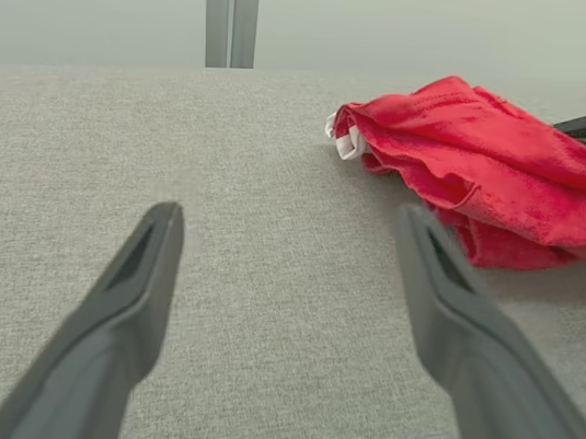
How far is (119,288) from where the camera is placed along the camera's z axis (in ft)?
0.27

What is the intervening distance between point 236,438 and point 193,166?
0.18m

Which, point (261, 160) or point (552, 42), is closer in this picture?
point (261, 160)

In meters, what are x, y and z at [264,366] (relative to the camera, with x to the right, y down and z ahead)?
(-0.012, 0.064, 0.236)

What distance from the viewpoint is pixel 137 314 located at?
7.9cm

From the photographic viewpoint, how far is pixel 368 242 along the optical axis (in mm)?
305

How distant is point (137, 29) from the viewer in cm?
77.0

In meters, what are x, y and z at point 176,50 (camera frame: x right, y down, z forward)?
(-0.178, -0.261, 0.804)

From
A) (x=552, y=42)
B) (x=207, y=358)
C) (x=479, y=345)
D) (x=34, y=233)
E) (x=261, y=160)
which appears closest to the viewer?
(x=479, y=345)

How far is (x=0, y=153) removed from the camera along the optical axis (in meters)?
0.33

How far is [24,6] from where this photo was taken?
2.346ft

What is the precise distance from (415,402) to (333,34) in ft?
2.34

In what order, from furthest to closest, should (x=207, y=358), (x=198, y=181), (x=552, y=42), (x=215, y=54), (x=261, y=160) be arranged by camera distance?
(x=552, y=42)
(x=215, y=54)
(x=261, y=160)
(x=198, y=181)
(x=207, y=358)

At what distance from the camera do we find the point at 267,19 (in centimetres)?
80.5

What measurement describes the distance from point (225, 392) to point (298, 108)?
270 mm

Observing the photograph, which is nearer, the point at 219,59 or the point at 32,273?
the point at 32,273

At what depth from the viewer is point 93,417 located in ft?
0.22

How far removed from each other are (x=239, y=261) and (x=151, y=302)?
19.8 cm

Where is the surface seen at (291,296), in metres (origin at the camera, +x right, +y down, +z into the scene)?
(0.000, 0.038, 0.267)

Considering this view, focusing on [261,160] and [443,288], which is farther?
[261,160]

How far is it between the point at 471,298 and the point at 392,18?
84.1 cm

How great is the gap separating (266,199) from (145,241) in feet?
0.76

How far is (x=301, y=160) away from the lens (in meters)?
0.36
